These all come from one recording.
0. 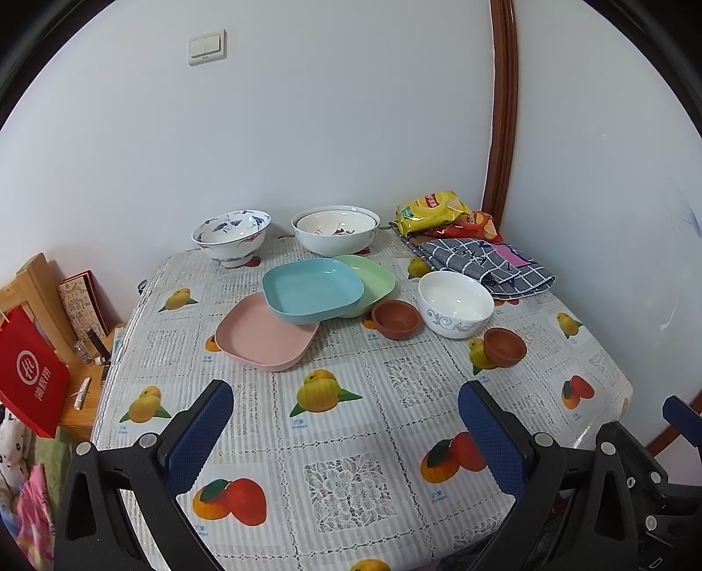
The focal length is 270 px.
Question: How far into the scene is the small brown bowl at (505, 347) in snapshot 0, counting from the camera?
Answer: 14.1in

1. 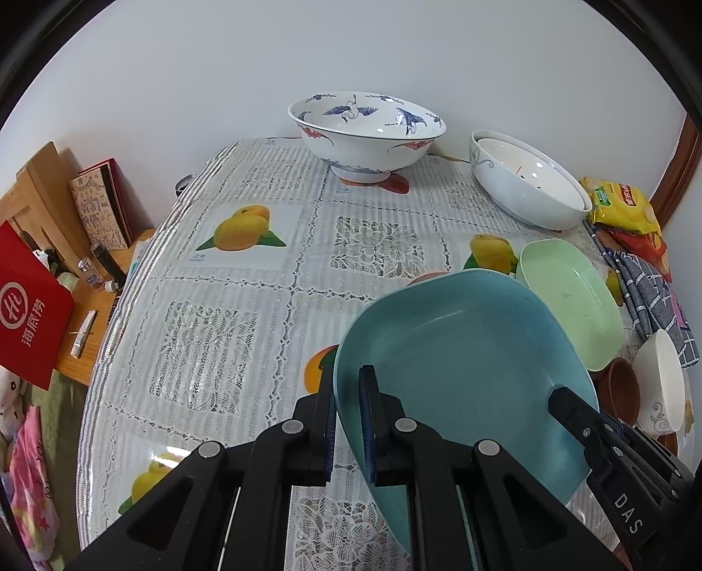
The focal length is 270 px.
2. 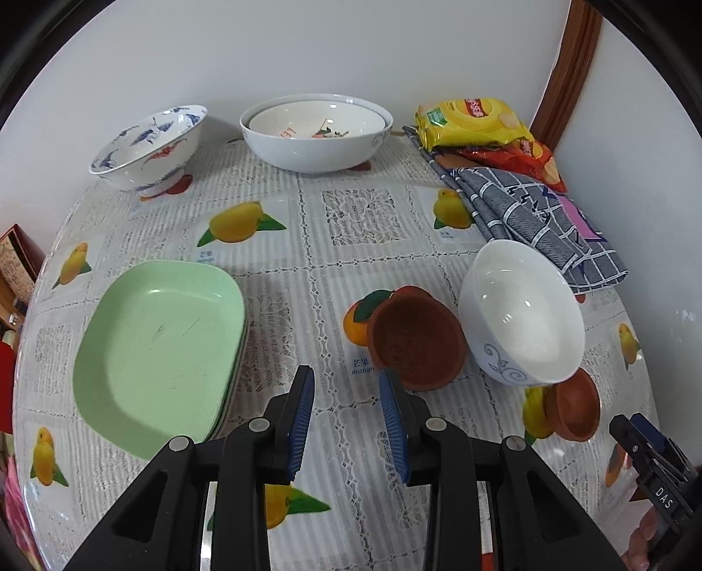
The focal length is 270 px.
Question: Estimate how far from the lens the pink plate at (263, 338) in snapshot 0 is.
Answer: 15.0in

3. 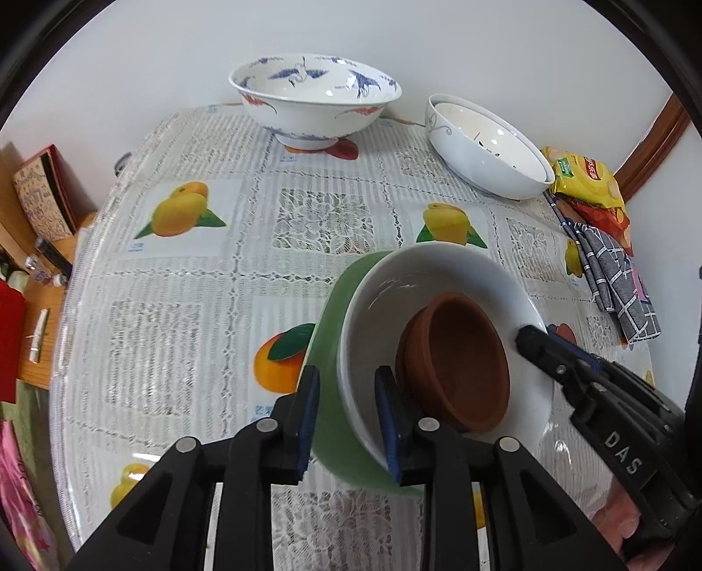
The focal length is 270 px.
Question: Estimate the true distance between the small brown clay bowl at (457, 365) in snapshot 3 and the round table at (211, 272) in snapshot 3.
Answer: 6.8in

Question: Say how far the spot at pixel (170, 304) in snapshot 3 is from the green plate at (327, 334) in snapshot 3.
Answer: 4.7in

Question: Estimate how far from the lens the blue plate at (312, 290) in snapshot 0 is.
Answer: 16.6in

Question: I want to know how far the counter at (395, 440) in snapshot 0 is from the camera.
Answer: 10.7in

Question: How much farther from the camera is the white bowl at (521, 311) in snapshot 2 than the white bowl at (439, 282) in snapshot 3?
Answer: 2.8in

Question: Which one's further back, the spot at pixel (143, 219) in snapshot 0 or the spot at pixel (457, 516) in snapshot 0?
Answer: the spot at pixel (143, 219) in snapshot 0

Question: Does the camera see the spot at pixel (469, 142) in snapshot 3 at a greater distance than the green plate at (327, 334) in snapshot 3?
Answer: yes

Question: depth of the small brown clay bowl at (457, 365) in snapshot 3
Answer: 5.1in

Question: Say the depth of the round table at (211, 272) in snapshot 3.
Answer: 7.1in

